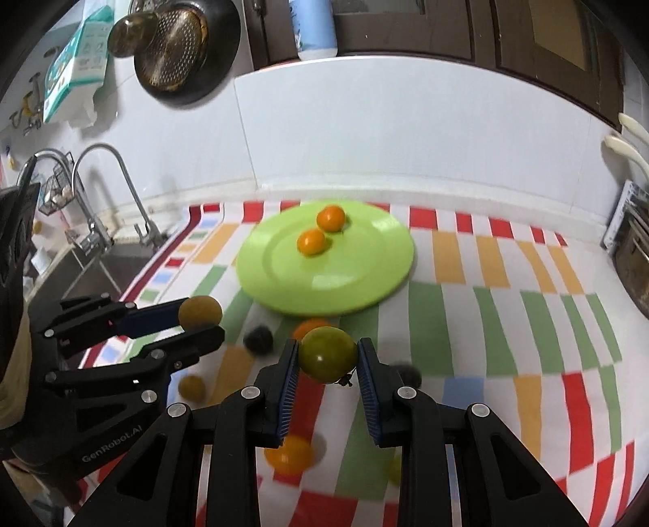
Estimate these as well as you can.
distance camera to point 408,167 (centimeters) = 33.6
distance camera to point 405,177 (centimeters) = 34.9
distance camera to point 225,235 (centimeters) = 38.8
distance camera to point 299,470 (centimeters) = 13.3
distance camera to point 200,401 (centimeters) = 18.8
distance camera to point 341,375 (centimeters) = 10.9
